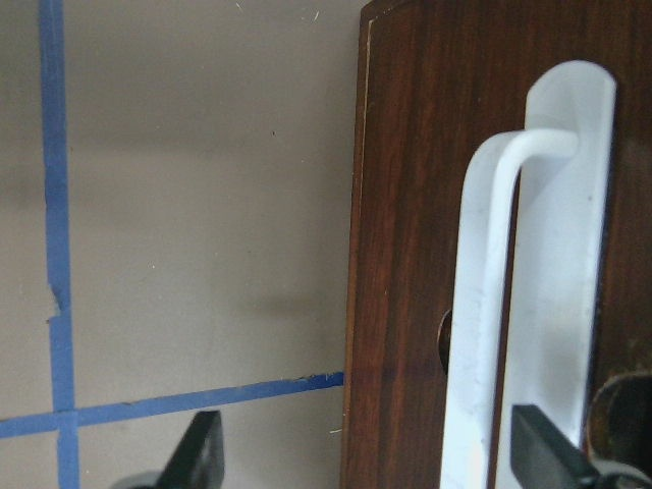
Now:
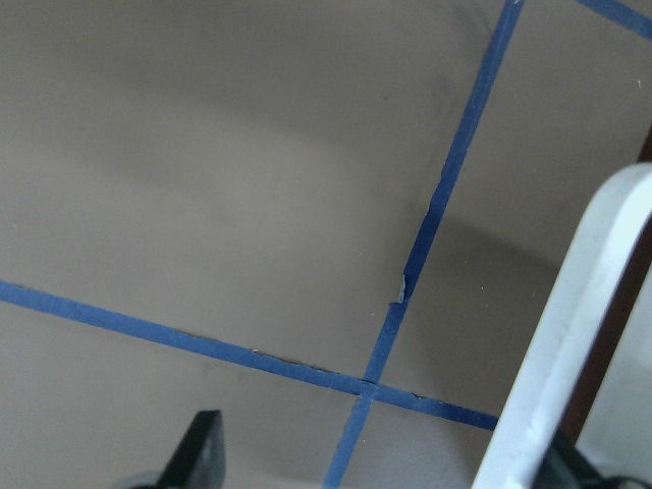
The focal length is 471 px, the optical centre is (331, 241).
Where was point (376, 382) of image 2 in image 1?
[72, 408]
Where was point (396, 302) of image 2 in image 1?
[53, 316]
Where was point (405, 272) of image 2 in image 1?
[51, 280]
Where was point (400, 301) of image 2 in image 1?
[58, 313]
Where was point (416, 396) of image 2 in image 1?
[128, 404]
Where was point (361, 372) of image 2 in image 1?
[47, 404]
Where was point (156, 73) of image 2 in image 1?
out of view
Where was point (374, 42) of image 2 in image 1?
out of view
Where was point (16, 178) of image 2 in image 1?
out of view
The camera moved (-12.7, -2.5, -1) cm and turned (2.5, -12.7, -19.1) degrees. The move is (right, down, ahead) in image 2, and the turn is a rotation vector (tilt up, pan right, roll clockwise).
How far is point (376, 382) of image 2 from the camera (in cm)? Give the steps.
In image 1: (72, 408)
Lens distortion: small
Without the rotation = (72, 408) rotated by (-2.5, 12.7, 19.1) degrees = (153, 343)
Parallax in x = 153 - 376 = -223 px
Pixels from centre = 153 - 331 = -178 px
Depth = (focal length * move right - pixels from centre * move ahead) / parallax = (471 * (-12.7) - (-178) * (-1)) / (-223) = (-5981.7 - 178) / (-223) = -6159.7 / (-223) = 27.6 cm
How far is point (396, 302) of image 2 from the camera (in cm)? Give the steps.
In image 1: (53, 316)
Lens distortion: small
Without the rotation = (53, 316) rotated by (-2.5, 12.7, 19.1) degrees = (166, 258)
Parallax in x = 166 - 396 = -230 px
Pixels from centre = 166 - 331 = -165 px
Depth = (focal length * move right - pixels from centre * move ahead) / parallax = (471 * (-12.7) - (-165) * (-1)) / (-230) = (-5981.7 - 165) / (-230) = -6146.7 / (-230) = 26.7 cm
